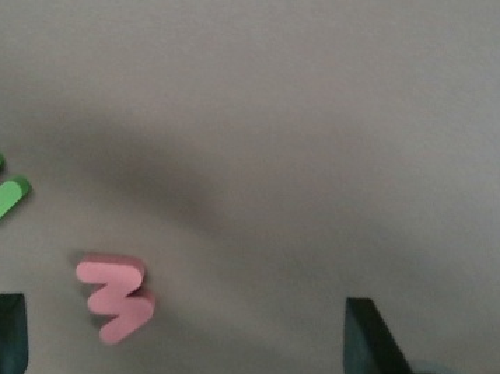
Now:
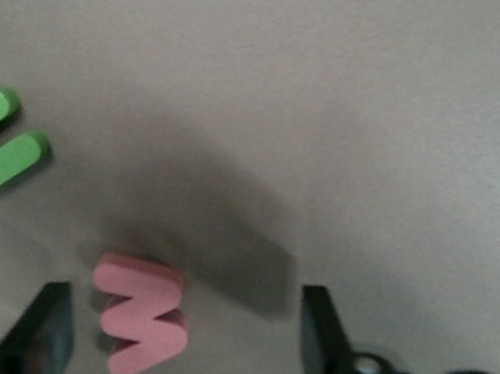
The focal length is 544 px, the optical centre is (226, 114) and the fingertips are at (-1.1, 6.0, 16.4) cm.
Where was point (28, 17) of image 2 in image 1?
out of view
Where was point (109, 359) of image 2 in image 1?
[100, 331]
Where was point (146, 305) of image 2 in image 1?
[118, 288]
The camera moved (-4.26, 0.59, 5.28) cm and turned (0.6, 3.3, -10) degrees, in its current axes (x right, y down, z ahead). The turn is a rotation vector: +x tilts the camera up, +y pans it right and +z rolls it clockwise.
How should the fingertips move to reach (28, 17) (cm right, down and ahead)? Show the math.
Match in image 1: out of view, so can't triangulate
Depth ~ 14.7 cm
Right of the camera = (x - centre x) * depth / focal length = (28 - 226) * 14.7 / 544 = -5.4 cm
Down from the camera = (y - centre y) * depth / focal length = (17 - 114) * 14.7 / 544 = -2.6 cm
From the fingertips = (right, down, depth) - fingertips = (-5.4, -2.6, 14.7) - (-1.1, 6.0, 16.4) = (-4.3, -8.6, -1.7) cm
Between the fingers? no
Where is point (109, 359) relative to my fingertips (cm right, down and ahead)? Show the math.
Match in image 1: (100, 331)
Lens distortion: small
Corrected for the turn = (100, 331) rotated by (-0.6, -3.3, 10) degrees = (29, 313)
Disparity in x = 29 - 109 = -80 px
Pixels from centre = 29 - 226 = -197 px
Depth = (focal length * move right - pixels from centre * move ahead) / disparity = (544 * (-4.26) - (-197) * 5.28) / (-80) = (-2317.44 - (-1040.16)) / (-80) = -1277.28 / (-80) = 16.0 cm
Right of the camera = (x - centre x) * depth / focal length = (109 - 226) * 16.0 / 544 = -3.4 cm
Down from the camera = (y - centre y) * depth / focal length = (359 - 114) * 16.0 / 544 = 7.2 cm
From the fingertips = (right, down, depth) - fingertips = (-3.4, 7.2, 16.0) - (-1.1, 6.0, 16.4) = (-2.3, 1.2, -0.4) cm
Between the fingers? maybe
